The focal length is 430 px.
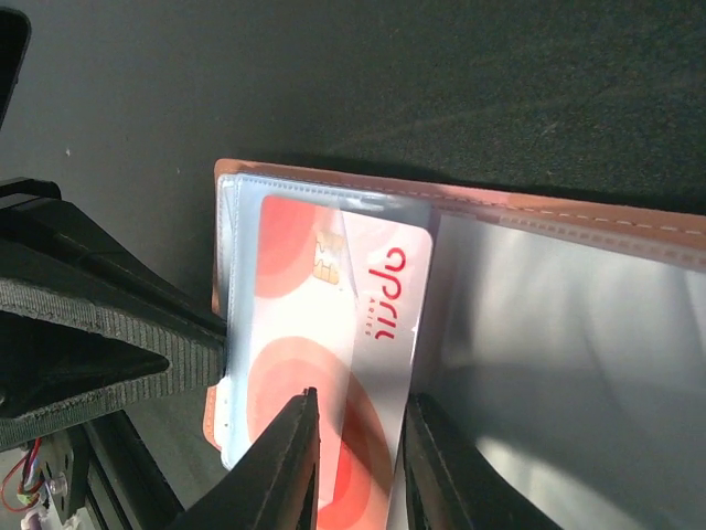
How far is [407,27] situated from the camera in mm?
99

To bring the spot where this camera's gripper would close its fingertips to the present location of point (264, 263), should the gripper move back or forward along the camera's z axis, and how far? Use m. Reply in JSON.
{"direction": "forward", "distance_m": 0.021}

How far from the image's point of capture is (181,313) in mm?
133

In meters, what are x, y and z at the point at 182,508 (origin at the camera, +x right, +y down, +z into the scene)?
(-0.075, 0.109, 0.192)

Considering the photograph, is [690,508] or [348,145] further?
[348,145]

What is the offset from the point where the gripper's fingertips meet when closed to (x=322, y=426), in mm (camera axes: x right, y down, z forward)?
(-9, 5, 9)

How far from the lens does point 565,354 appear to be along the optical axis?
3.01 inches

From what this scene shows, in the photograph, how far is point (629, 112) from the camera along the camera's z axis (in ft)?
0.231

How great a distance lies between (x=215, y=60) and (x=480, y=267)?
12.6 centimetres

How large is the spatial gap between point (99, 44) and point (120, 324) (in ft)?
0.647

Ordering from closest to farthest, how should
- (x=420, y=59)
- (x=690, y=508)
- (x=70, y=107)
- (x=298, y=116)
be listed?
(x=690, y=508) < (x=420, y=59) < (x=298, y=116) < (x=70, y=107)

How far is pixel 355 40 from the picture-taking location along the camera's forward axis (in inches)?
4.33

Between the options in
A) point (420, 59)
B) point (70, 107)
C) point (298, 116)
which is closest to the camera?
point (420, 59)

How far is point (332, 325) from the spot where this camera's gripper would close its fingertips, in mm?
21

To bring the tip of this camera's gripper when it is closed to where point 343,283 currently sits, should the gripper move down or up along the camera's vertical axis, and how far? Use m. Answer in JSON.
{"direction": "up", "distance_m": 0.029}

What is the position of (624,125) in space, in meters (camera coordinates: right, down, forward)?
(0.046, -0.023, 0.071)

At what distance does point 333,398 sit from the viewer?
101mm

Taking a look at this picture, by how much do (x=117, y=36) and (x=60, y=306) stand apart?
0.172 meters

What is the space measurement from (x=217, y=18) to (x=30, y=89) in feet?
0.963

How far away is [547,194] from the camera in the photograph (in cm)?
8.0

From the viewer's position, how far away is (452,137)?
0.092 meters

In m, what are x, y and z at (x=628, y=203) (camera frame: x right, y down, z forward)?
(0.046, -0.010, 0.071)

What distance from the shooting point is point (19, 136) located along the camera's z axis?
0.384m

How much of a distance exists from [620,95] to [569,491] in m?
0.069

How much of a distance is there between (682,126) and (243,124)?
12.0 cm

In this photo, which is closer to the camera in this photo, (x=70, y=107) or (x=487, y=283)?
(x=487, y=283)

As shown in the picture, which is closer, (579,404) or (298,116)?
(579,404)
